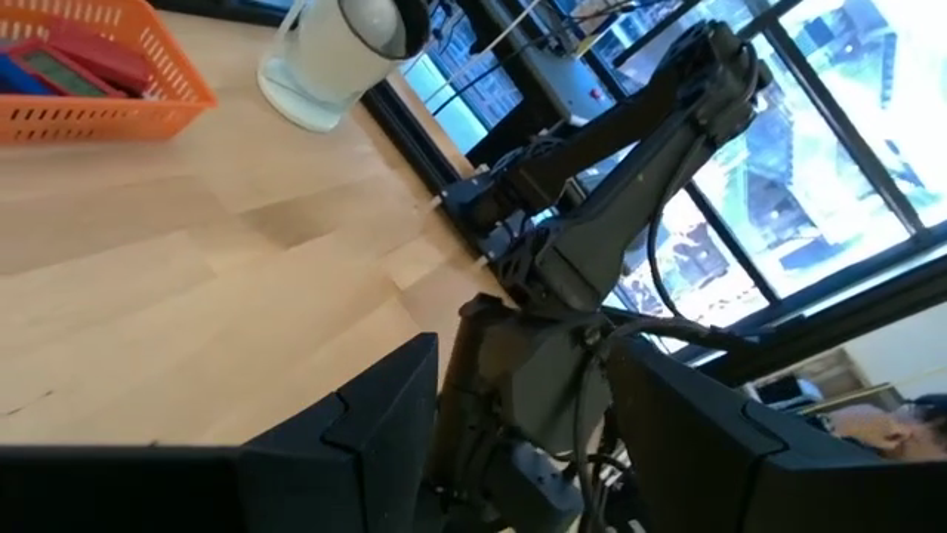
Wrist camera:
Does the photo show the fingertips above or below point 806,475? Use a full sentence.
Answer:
In the photo, the fingertips are above point 806,475.
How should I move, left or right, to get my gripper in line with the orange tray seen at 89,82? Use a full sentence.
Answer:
Relative to the end effector, the orange tray seen at 89,82 falls on the left.
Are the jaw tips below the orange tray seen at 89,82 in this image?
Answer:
Yes.
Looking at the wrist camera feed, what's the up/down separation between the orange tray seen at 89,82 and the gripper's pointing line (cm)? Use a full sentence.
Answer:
In the gripper's frame, the orange tray seen at 89,82 sits relative to its pointing line, up or down, at 7 cm up.
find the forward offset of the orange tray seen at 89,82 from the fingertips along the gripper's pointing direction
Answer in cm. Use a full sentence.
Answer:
The fingertips would draw level with the orange tray seen at 89,82 after a forward move of 28 cm.
